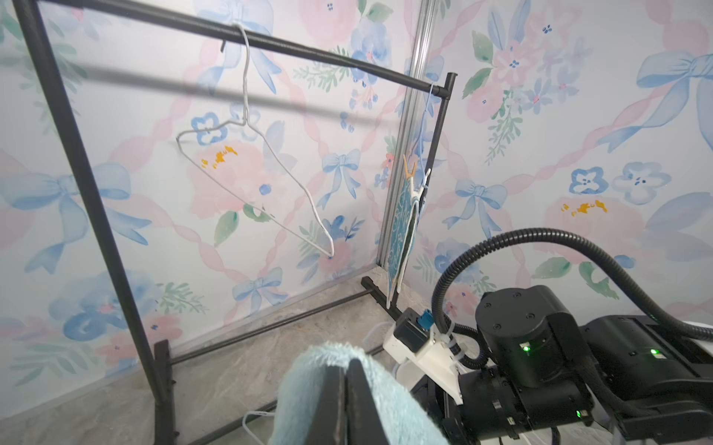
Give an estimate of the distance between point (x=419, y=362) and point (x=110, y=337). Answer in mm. 617 millimetres.
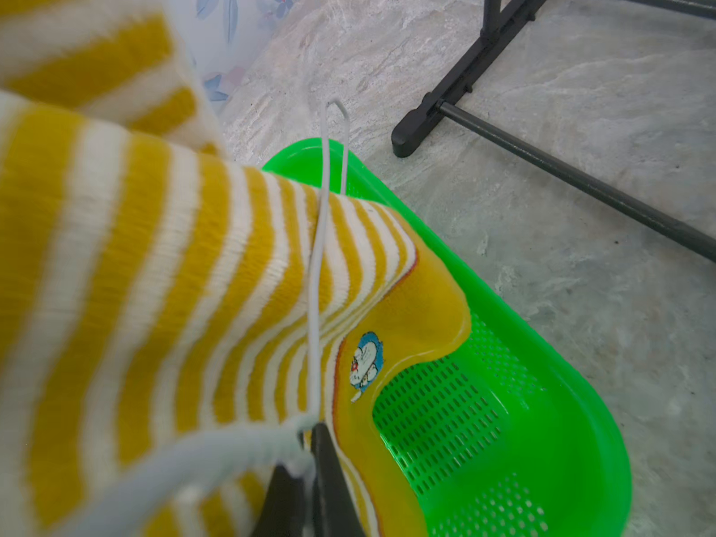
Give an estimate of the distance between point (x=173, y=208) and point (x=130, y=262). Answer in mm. 12 millimetres.
